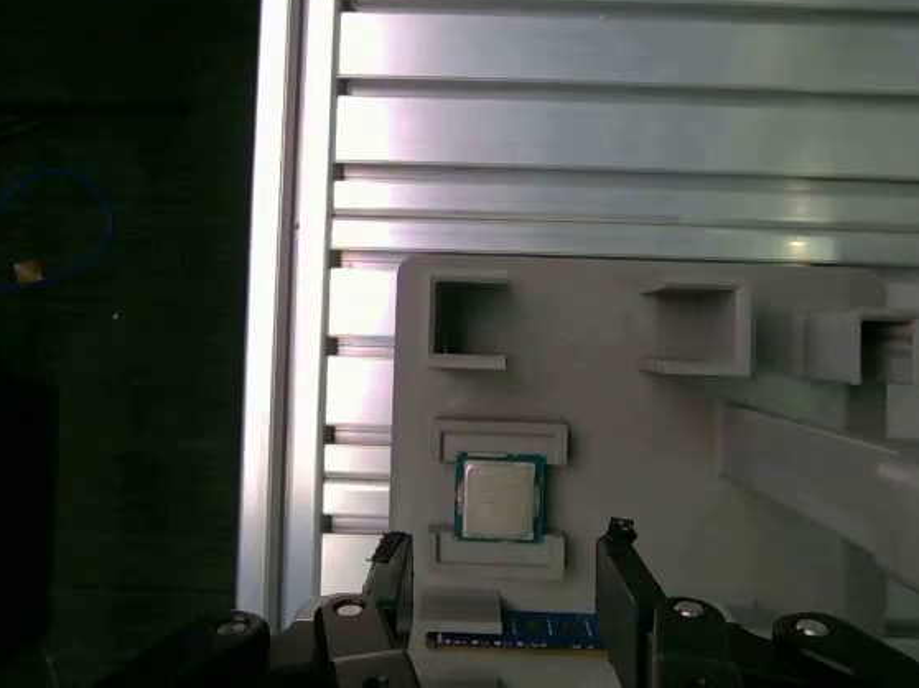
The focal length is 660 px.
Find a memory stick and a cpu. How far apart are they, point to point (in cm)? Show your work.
Memory stick: pixel (554, 632), depth ≈ 26.9 cm
Cpu: pixel (501, 499), depth ≈ 27.3 cm
Difference across the image ≈ 5.9 cm
Depth difference = 27.3 - 26.9 = 0.4 cm
Distance = √(difference across the image² + depth difference²) = √(5.9² + 0.4²) = 5.9 cm
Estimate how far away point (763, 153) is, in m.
0.30
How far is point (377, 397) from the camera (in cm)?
29.6
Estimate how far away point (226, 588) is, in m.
1.13
